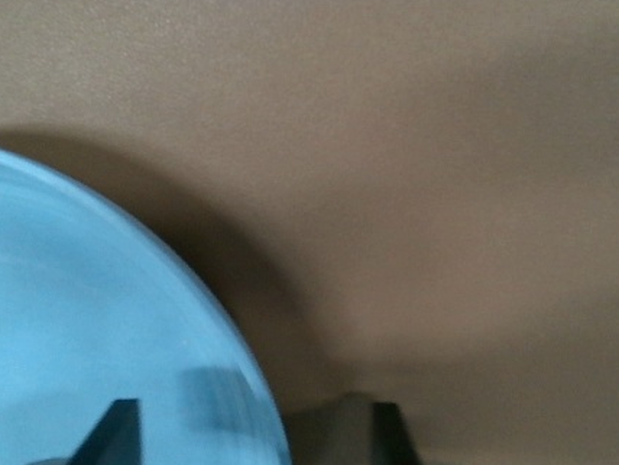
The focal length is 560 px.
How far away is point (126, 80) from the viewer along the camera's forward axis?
5.89 inches

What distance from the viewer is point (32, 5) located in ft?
0.49

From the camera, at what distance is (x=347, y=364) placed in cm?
16.1

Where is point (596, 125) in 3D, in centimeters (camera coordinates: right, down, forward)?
(6.8, -2.5, 13.3)

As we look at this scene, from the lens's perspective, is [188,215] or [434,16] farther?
[188,215]

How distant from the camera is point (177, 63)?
0.15 metres

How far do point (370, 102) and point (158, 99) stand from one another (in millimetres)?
57

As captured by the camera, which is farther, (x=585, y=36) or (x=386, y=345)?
(x=386, y=345)

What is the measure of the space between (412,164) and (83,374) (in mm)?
118

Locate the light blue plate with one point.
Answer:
(2, 354)

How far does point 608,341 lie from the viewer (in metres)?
0.15

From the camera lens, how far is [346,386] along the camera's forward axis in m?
0.16

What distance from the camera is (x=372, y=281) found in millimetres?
153

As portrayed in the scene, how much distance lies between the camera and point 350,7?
135mm

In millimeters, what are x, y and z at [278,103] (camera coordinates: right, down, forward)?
(-8, -33, 144)

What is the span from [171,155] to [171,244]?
26mm

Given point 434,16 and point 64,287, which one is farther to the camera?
point 64,287

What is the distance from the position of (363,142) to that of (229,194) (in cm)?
3.9
